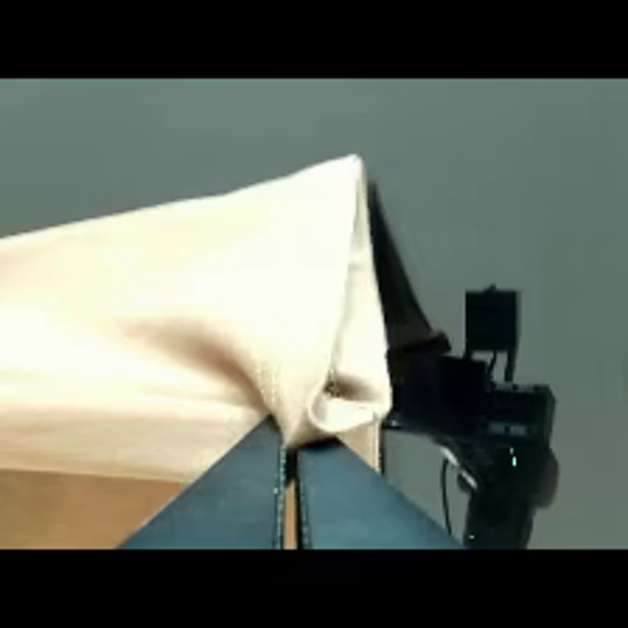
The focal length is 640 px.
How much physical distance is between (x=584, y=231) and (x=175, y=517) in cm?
22.8

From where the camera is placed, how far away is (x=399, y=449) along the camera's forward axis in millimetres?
286

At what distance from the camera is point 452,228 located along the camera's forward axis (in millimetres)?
280

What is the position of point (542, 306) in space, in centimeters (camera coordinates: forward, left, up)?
(27.0, -11.3, 1.7)

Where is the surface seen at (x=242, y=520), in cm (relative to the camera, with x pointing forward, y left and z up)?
(10.7, 0.5, -2.8)

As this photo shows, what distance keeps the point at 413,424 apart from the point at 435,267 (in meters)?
0.07

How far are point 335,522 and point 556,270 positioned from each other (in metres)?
0.20

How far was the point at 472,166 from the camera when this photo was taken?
0.28 meters

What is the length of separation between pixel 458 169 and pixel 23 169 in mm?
216

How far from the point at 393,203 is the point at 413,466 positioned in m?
0.12

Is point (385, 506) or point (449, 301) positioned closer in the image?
point (385, 506)

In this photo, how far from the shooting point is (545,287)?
270 millimetres

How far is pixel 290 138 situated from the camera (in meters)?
0.30

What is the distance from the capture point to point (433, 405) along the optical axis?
0.921 ft

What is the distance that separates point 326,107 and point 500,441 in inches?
6.56

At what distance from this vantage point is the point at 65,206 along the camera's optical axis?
0.33 m

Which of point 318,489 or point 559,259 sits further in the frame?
point 559,259

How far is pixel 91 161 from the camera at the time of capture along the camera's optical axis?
1.061ft

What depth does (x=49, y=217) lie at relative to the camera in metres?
0.33

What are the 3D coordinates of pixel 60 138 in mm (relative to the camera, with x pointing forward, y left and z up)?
(327, 108, 107)

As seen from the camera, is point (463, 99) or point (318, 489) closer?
point (318, 489)
